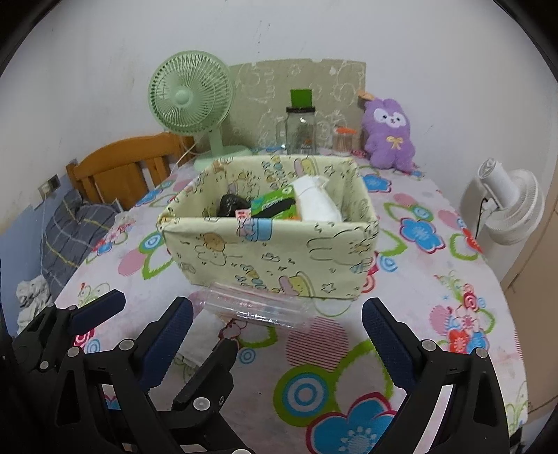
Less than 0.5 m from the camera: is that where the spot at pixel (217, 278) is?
Yes.
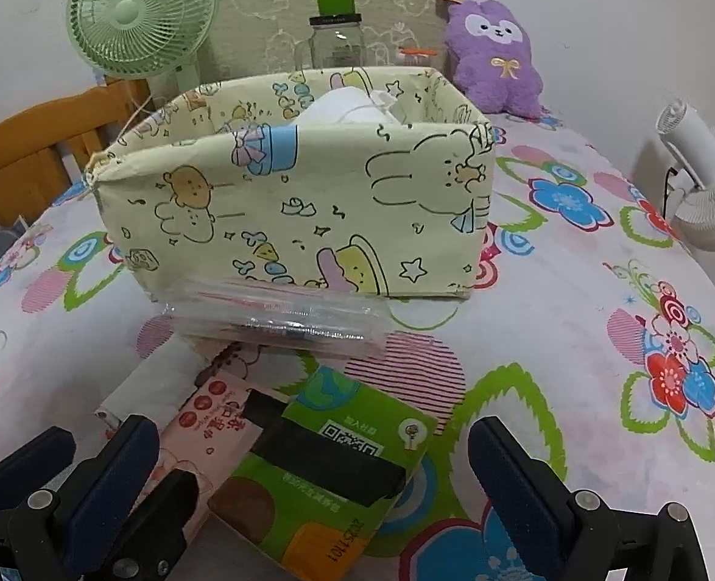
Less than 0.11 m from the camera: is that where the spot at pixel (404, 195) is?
No.
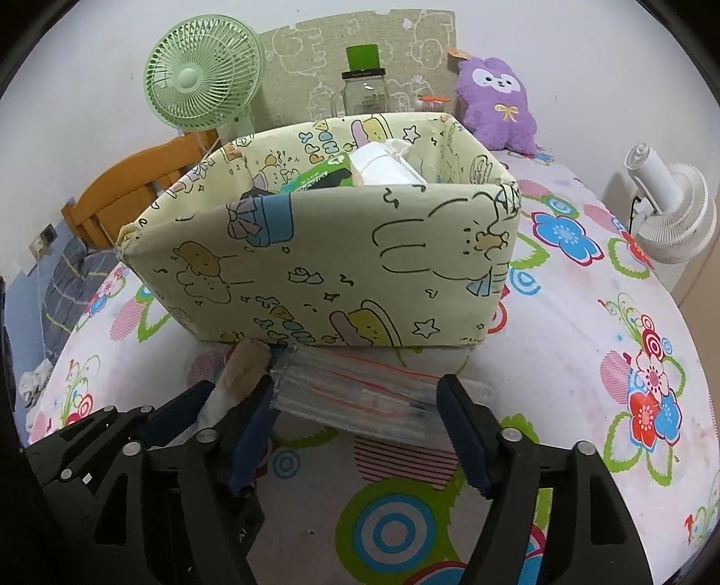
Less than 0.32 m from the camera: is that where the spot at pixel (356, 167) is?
Yes.
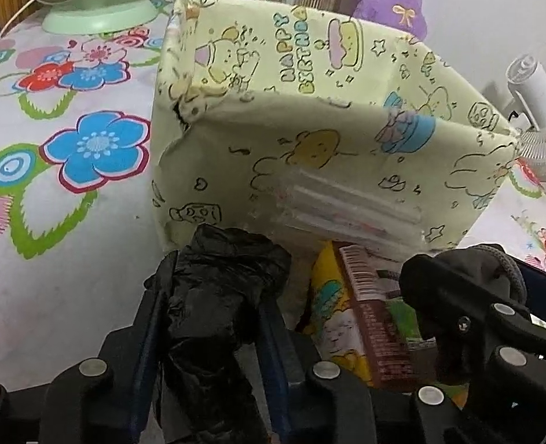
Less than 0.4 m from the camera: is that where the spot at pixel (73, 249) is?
Yes.
